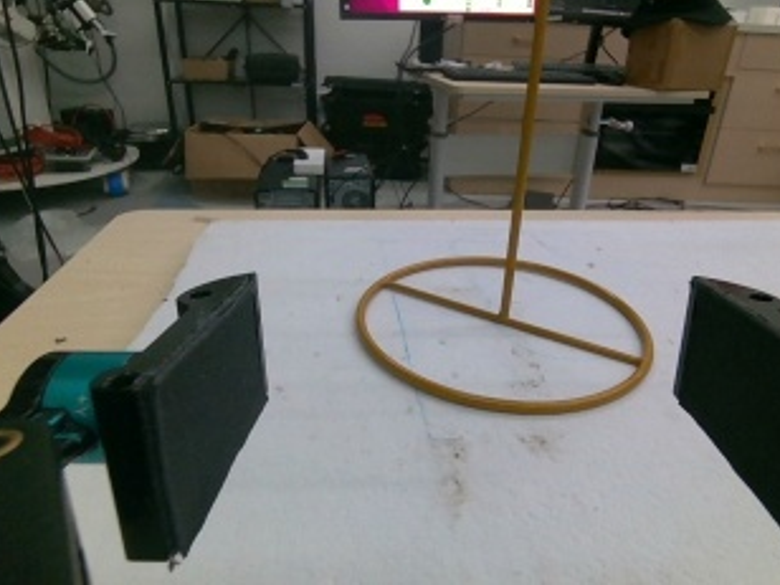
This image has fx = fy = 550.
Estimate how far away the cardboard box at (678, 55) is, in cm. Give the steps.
True size ≈ 28.1 cm
Edges: (628, 49), (726, 61)
Size in the image = √((726 - 628)² + (61 - 49)²) = 99 px
Depth = focal length × true size / size in the image = 550 × 28.1 / 99 = 156.1 cm
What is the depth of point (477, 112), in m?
2.608
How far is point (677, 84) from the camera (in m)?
1.551
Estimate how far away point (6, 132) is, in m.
2.415
